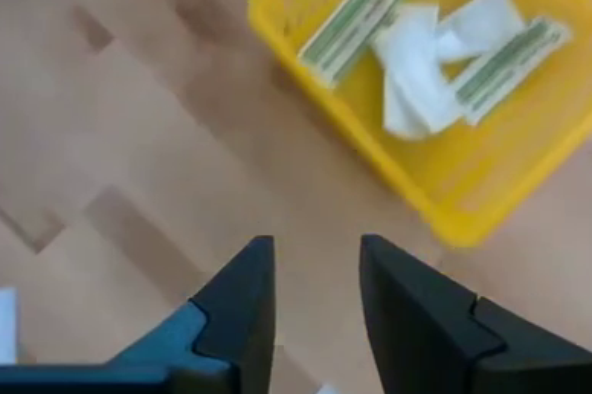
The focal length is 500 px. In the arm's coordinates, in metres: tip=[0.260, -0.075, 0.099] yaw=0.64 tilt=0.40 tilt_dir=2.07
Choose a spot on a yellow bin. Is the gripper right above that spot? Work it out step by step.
Yellow bin: at (589, 89)
Spot straight below the gripper: (290, 228)
Gap right in the picture ≈ 0.113 m
Gap up in the picture ≈ 0.056 m
Picture right, in the arm's axes = (cos(yaw), sin(yaw)) = (cos(0.64), sin(0.64)) = (0.802, 0.597)
Picture up, in the arm's axes = (-sin(yaw), cos(yaw)) = (-0.597, 0.802)
Move = gap right · picture right + gap up · picture up = 0.113 · (0.802, 0.597) + 0.056 · (-0.597, 0.802) = (0.057, 0.112) m
Target = tip + move = (0.260, -0.075) + (0.057, 0.112) = (0.317, 0.037) m
Distance to move = √(0.057² + 0.112²) = 0.126 m
Lined up (within 0.02 m)? 0.126 ≥ 0.02, so no
